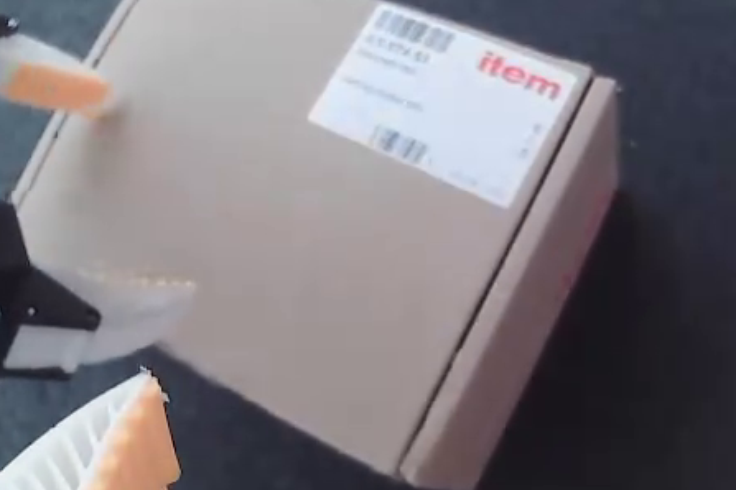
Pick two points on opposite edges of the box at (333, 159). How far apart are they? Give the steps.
Physical span: about 12.3 cm
Opposite edges: (222, 383), (409, 9)
Apparent span = sqrt((409 - 222)^2 + (383 - 9)^2) = 418 px
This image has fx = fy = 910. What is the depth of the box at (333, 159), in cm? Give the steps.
Depth = focal length * physical span / apparent span = 910 * 12.3 / 418 = 26.8 cm
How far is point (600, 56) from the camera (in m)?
0.358
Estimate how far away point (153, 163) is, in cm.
26.9
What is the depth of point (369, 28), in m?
0.265
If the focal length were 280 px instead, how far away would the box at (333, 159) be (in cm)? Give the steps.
Depth = focal length * physical span / apparent span = 280 * 12.3 / 418 = 8.2 cm
